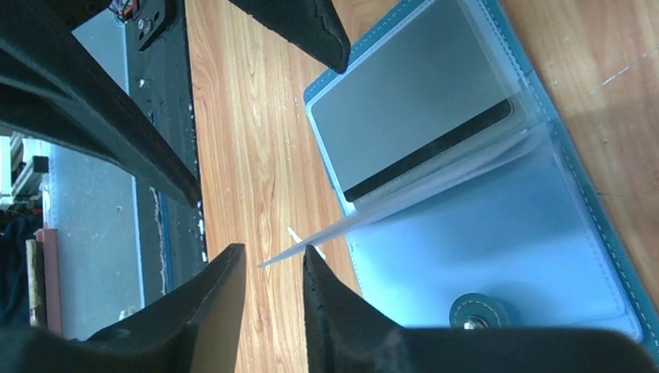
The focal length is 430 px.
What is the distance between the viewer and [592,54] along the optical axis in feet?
0.482

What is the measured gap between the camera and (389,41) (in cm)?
18.8

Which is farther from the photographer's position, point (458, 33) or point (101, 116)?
point (458, 33)

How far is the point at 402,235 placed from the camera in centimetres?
18.7

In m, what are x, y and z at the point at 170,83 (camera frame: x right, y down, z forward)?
(-0.140, -0.090, 0.367)

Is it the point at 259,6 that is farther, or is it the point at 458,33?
the point at 458,33

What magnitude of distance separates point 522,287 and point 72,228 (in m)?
0.600

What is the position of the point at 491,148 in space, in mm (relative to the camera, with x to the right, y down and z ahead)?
(57, -13, 158)

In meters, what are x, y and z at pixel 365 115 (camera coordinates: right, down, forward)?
(0.016, -0.032, 0.199)

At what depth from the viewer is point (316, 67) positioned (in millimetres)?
238

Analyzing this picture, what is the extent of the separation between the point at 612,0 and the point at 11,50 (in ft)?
0.549

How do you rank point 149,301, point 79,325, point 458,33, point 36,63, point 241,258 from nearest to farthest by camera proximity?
point 36,63 < point 241,258 < point 458,33 < point 149,301 < point 79,325

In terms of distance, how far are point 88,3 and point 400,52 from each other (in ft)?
0.392

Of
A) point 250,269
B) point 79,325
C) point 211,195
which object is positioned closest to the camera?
point 250,269

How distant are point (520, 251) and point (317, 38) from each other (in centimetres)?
9.8

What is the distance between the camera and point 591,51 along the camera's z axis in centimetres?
14.7

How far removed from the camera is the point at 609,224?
0.460ft

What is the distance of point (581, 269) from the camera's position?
139 millimetres

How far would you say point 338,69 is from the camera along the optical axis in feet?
0.468

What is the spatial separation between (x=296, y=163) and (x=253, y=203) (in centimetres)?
4.8

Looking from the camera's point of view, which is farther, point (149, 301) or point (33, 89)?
point (149, 301)

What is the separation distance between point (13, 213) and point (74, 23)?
3.250ft

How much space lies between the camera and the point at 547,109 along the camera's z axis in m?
0.152
